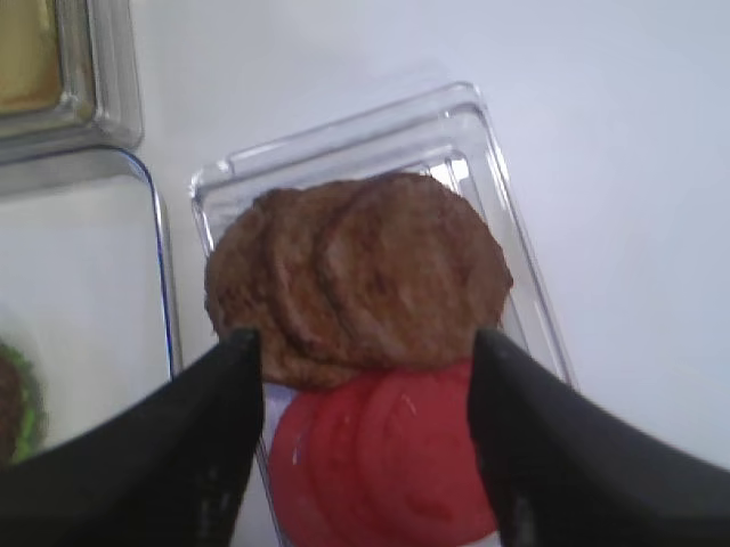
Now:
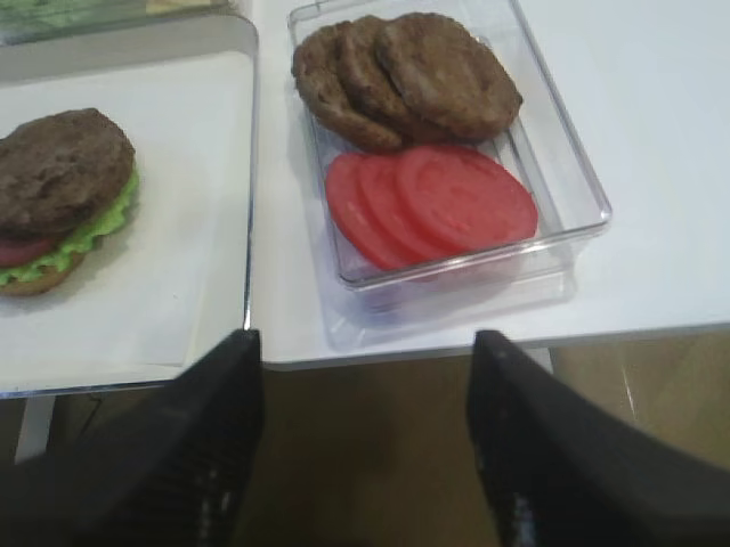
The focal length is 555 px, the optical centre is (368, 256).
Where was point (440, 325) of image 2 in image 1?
out of view
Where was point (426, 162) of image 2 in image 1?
[393, 404]
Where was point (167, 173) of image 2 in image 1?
[68, 363]
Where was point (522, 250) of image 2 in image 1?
out of view
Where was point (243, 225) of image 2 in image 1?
hidden
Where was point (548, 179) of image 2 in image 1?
hidden
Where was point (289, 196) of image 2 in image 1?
hidden
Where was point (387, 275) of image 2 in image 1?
out of view
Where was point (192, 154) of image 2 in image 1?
[95, 334]
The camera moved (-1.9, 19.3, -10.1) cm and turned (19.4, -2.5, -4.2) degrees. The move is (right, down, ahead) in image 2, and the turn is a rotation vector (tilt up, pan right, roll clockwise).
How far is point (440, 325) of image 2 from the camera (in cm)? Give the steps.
Same point in image 1: out of view, so can't triangulate
Depth ≈ 30.1 cm
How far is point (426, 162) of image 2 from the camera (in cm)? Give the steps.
Same point in image 1: (393, 404)
Lens distortion: small
Without the rotation = (393, 404) rotated by (-19.4, 2.5, 4.2) degrees = (403, 639)
Parallax in y = 639 - 162 = 477 px
Pixels from centre = 639 - 256 = 383 px
Depth = (focal length × move down - pixels from centre × move ahead) / parallax = (555 × 19.3 - 383 × (-10.1)) / 477 = (10711.5 - (-3868.3)) / 477 = 14579.8 / 477 = 30.6 cm
